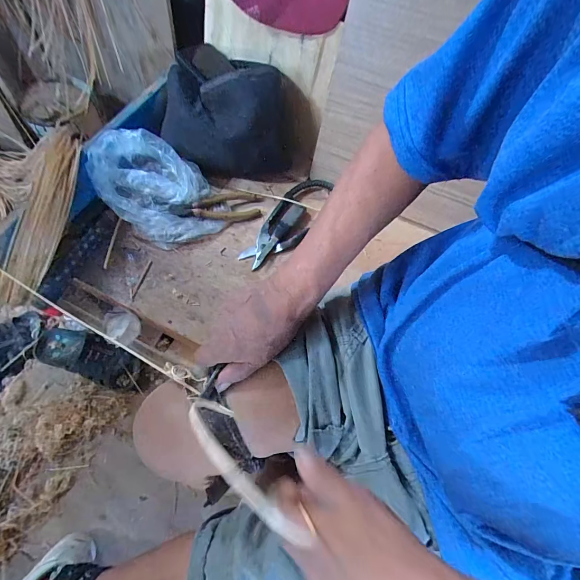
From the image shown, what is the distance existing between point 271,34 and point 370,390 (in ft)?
1.840

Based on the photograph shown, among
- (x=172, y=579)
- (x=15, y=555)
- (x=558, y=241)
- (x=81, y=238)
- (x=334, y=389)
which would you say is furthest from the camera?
(x=15, y=555)

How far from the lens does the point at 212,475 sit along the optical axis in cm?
35.3

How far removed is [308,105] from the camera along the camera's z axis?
605 mm

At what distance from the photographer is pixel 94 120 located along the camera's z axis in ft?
2.704

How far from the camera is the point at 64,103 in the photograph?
0.816 meters

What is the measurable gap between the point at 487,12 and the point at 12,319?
98.0 cm

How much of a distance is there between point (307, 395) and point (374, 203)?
19.7 cm

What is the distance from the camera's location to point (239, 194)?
0.611 m

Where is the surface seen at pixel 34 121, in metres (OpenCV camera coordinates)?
(-0.574, -0.377, 0.766)

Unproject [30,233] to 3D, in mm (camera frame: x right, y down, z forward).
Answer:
(-355, -77, 468)

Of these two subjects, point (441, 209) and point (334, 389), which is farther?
point (441, 209)

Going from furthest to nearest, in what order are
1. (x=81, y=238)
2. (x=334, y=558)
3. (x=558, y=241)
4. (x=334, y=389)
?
(x=81, y=238) → (x=334, y=389) → (x=334, y=558) → (x=558, y=241)

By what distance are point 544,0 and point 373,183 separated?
0.153 m

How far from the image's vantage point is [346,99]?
1.764 ft

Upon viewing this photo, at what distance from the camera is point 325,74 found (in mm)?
565

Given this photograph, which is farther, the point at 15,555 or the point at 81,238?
the point at 15,555

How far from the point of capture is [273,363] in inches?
13.98

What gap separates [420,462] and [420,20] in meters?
0.553

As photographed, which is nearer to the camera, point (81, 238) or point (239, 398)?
point (239, 398)

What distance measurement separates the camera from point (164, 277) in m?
0.542

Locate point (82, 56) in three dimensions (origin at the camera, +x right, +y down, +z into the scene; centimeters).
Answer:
(-48.4, -54.4, 79.6)

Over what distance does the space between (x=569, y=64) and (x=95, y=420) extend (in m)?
0.852
